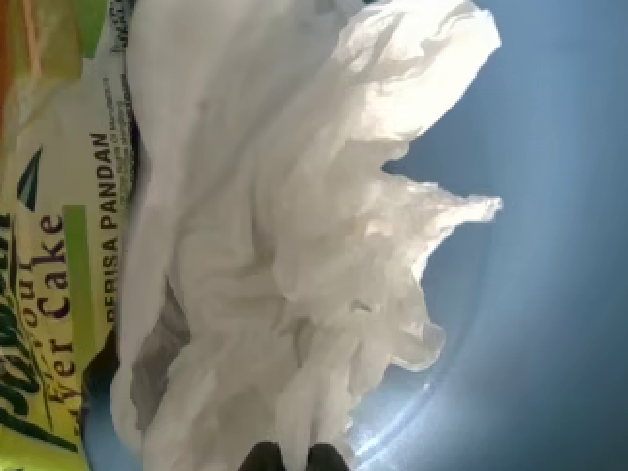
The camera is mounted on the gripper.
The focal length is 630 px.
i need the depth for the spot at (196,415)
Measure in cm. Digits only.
9.1
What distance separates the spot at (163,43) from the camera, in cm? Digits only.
8.8
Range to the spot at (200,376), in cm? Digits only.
9.0
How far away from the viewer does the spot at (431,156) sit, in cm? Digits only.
11.9
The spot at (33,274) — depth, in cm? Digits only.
9.0
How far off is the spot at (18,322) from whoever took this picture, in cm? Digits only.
9.0
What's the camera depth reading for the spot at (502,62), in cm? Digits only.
11.4
